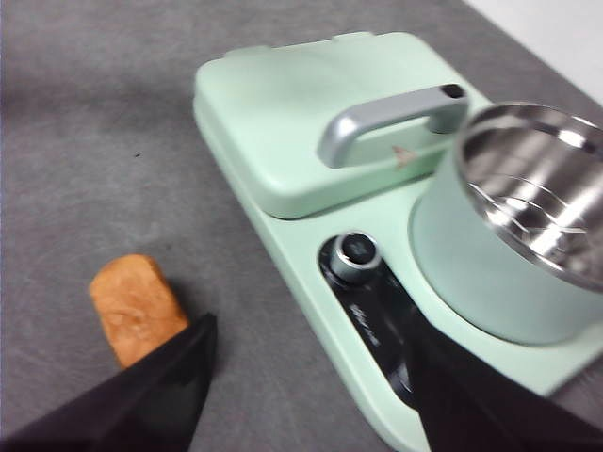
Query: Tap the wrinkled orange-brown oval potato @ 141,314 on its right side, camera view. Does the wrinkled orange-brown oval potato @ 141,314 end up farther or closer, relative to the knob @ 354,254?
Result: Farther
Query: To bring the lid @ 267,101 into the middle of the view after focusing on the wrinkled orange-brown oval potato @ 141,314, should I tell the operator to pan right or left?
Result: Right
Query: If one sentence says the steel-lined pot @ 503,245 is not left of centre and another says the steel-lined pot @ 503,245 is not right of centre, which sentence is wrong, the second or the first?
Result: The second
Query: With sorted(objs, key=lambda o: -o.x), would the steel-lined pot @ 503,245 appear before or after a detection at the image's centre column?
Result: Before
